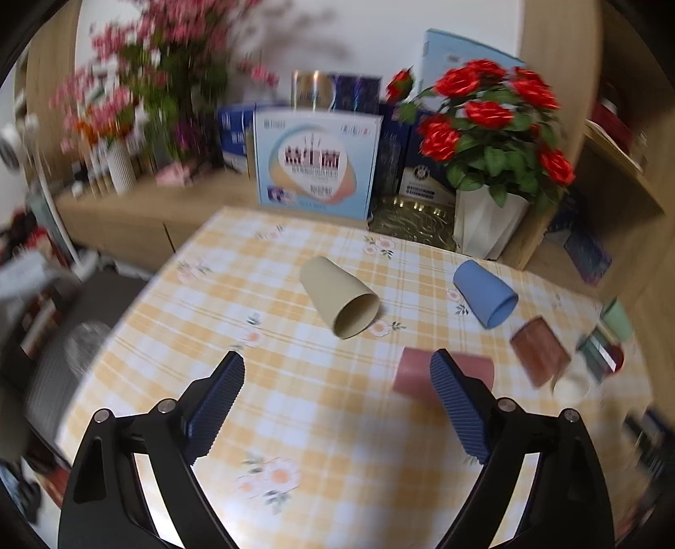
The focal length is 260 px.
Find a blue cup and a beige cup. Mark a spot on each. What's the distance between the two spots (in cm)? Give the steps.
Blue cup: pixel (485, 294), depth ≈ 34.0 cm
Beige cup: pixel (342, 302), depth ≈ 29.4 cm
Difference in the image plane ≈ 21.6 cm
Depth difference = 34.0 − 29.4 = 4.6 cm
Total distance = √(difference in the image plane² + depth difference²) = √(21.6² + 4.6²) = 22.1 cm
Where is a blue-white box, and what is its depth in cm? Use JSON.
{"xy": [317, 161], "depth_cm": 51.8}
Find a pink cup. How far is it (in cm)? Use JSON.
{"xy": [418, 376], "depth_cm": 24.8}
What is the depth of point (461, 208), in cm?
48.1
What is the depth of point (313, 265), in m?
0.363
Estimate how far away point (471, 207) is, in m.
0.450
